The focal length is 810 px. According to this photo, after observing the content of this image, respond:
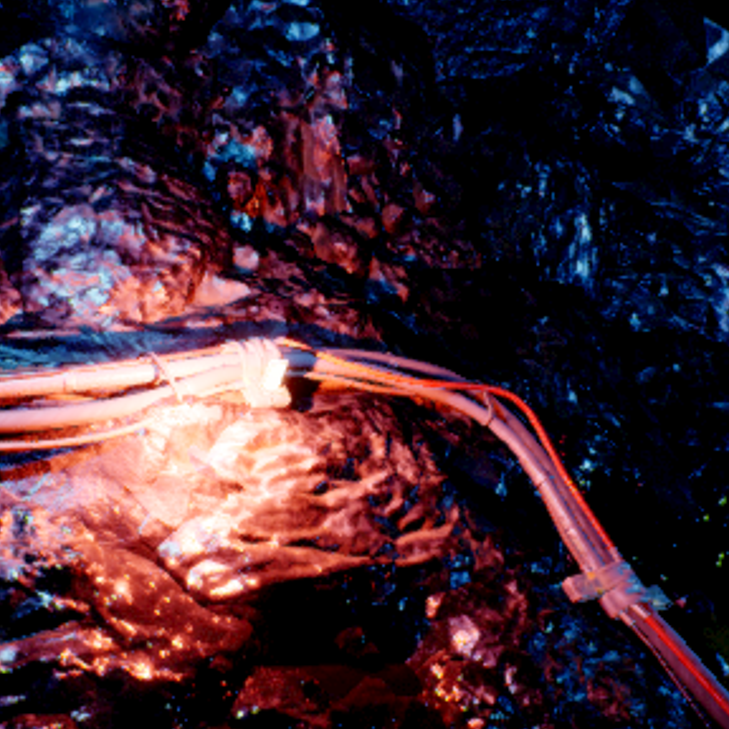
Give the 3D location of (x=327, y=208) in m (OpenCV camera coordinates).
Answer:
(-0.23, -0.91, 4.74)

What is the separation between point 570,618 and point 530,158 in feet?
9.11

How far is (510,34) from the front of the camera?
468 centimetres

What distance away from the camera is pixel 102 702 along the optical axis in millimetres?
2414

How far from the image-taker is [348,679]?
2.94m

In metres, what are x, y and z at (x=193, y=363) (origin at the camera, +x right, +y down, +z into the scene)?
(-0.74, 0.00, 3.43)

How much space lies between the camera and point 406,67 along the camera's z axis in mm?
4689

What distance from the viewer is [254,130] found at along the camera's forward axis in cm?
449

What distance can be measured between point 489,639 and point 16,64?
3.46 m

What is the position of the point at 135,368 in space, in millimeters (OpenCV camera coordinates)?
(-943, 18, 3264)

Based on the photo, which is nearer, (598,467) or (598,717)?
(598,717)

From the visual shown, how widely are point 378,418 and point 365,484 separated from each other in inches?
14.1

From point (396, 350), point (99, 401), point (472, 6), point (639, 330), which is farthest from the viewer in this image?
point (639, 330)

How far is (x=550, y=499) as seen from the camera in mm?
3849

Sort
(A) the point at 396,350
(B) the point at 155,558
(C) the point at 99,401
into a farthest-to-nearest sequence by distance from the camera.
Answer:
1. (A) the point at 396,350
2. (C) the point at 99,401
3. (B) the point at 155,558

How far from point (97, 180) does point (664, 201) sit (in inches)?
143

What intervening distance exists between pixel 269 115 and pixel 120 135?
2.93ft

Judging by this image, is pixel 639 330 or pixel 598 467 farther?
pixel 639 330

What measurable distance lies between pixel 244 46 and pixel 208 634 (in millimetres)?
3216

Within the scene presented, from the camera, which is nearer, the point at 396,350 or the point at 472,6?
the point at 396,350

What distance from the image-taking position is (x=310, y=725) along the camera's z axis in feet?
8.49

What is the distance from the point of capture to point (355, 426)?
141 inches

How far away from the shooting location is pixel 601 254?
5.41 m
